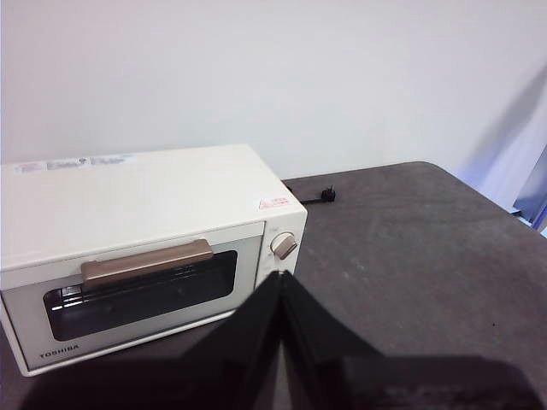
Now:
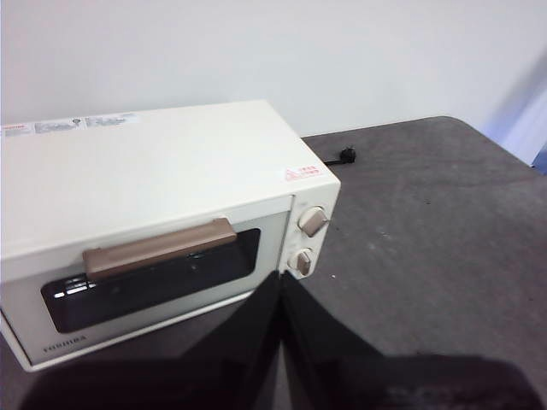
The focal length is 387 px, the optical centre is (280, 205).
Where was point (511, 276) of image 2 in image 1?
[476, 303]
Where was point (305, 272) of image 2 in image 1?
hidden
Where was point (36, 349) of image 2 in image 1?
[34, 355]
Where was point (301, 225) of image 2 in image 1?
[273, 249]
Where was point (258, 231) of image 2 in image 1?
[235, 253]
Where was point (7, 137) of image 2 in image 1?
[23, 172]
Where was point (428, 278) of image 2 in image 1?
[397, 304]
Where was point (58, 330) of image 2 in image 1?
[55, 338]
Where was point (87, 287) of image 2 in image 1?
[82, 301]
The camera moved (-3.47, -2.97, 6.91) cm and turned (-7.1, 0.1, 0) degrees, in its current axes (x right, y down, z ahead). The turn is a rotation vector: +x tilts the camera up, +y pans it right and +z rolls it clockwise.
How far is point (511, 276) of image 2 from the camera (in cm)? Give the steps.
In image 1: (476, 303)
Lens distortion: small
Corrected for the turn = (476, 303) rotated by (7.1, -0.1, 0) degrees = (471, 253)
Shift in x = 471 - 511 = -40 px
Pixels from centre = 471 - 280 = 191 px
Depth = (focal length * move right - pixels from centre * move ahead) / shift = (387 * (-3.47) - 191 * 6.91) / (-40) = (-1342.89 - 1319.81) / (-40) = -2662.7 / (-40) = 66.6 cm
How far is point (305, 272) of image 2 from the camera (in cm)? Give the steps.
In image 1: hidden, so can't triangulate
Depth by eye ≈ 51.8 cm
